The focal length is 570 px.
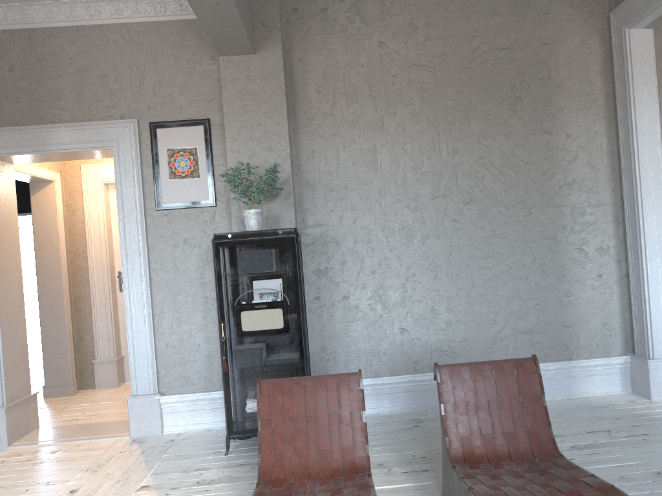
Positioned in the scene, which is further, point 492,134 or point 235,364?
point 492,134

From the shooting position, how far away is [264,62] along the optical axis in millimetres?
4211

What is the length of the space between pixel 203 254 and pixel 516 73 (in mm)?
2815

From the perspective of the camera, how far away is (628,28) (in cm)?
426

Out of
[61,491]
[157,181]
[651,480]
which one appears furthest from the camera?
[157,181]

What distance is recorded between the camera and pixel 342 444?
2.62 meters

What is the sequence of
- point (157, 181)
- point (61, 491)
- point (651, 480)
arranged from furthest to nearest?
1. point (157, 181)
2. point (61, 491)
3. point (651, 480)

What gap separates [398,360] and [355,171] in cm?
150

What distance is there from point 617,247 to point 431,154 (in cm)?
166

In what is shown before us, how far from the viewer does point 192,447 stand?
13.0 feet

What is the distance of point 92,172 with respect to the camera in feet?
20.0

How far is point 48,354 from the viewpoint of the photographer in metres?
5.85

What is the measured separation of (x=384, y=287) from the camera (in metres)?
4.45

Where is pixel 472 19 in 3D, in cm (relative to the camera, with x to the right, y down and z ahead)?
(91, -179, 448)

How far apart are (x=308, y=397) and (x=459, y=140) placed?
2.58 meters

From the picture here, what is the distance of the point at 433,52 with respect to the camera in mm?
4470

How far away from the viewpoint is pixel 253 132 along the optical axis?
4.20m

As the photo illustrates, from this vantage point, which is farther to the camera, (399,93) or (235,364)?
(399,93)

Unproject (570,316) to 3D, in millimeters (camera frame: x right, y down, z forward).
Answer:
(1695, 538, 4518)

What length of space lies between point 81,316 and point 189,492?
3.57 metres

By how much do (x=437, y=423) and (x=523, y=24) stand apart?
10.3 ft

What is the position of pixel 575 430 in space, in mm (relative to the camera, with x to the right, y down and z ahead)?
(1433, 1193, 3741)

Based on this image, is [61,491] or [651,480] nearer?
[651,480]
